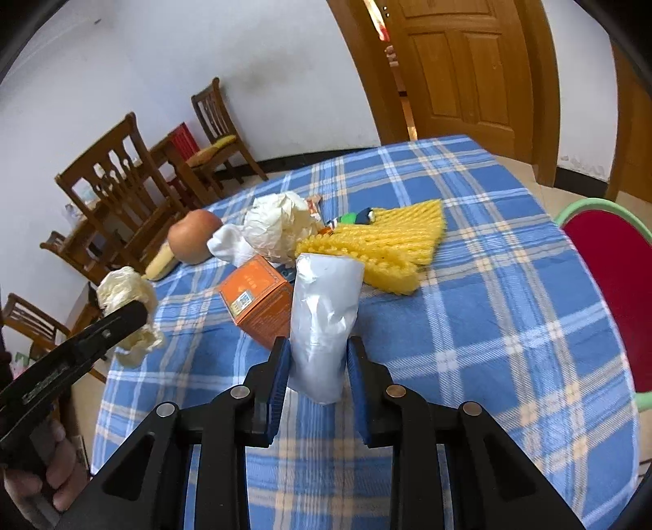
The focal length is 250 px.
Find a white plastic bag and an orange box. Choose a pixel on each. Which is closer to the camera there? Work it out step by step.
White plastic bag: pixel (329, 282), depth ≈ 11.3 cm
Orange box: pixel (256, 295), depth ≈ 15.8 cm
Comparison: 11.3 < 15.8
Answer: white plastic bag
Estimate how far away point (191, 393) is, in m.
0.185
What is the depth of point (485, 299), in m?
0.148
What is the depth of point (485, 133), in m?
1.027
